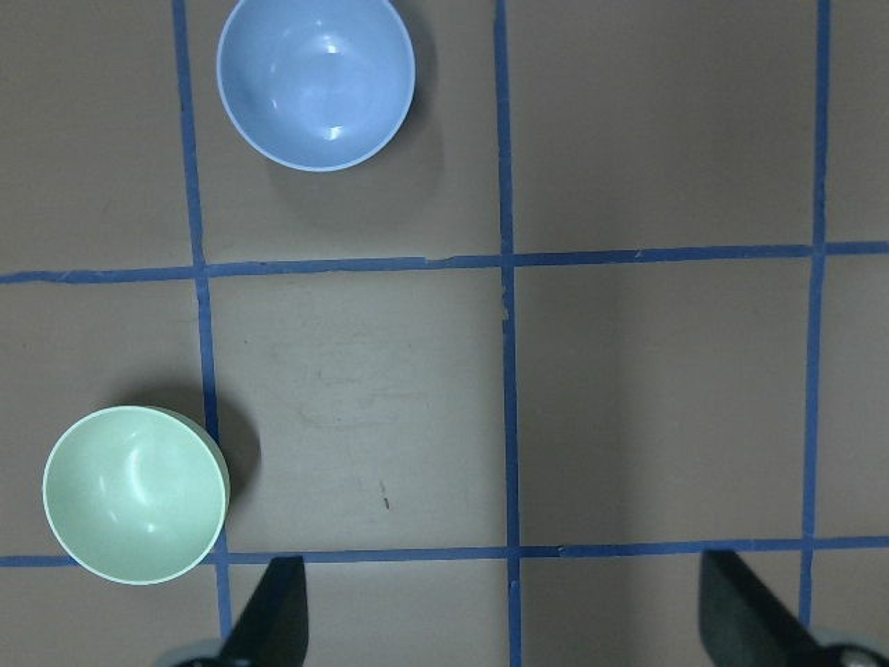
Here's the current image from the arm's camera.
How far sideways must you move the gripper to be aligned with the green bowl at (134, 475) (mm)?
left by 268
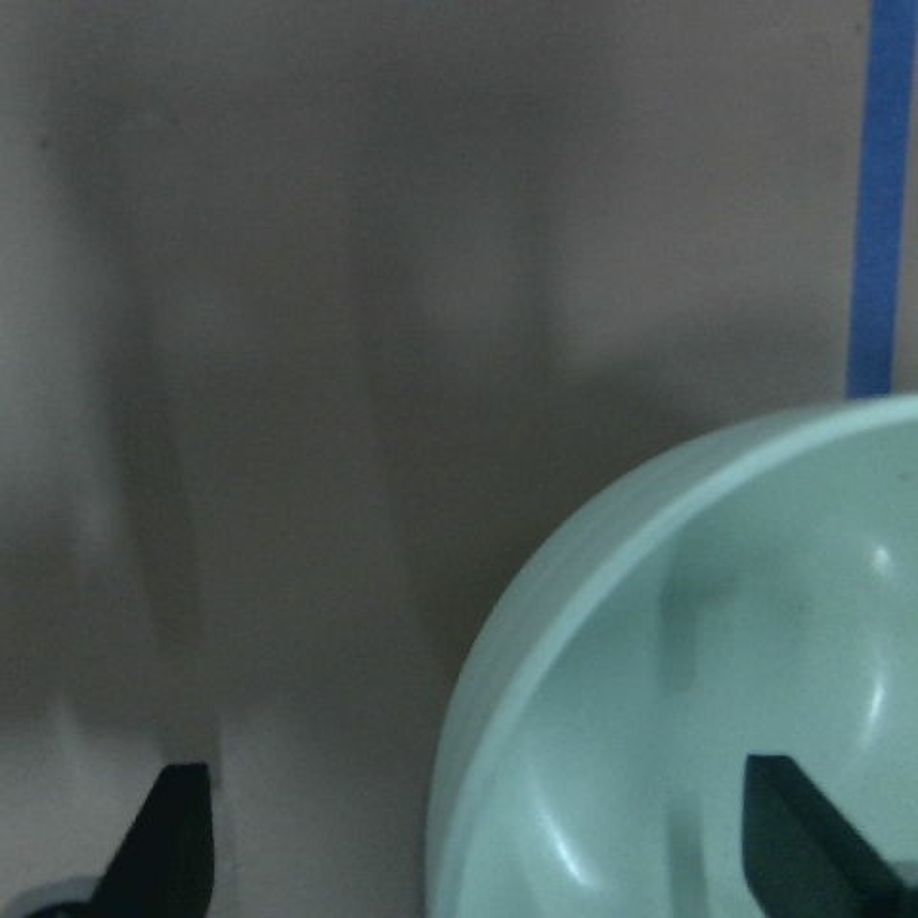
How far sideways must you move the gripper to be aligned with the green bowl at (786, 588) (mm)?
right by 61
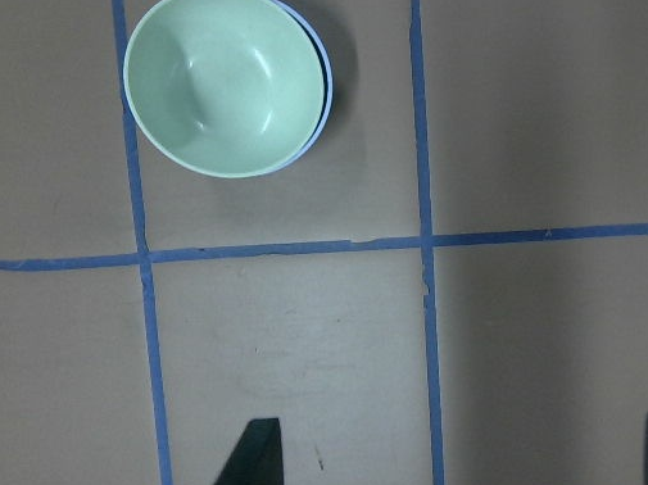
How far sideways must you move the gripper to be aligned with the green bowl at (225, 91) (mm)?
left by 167
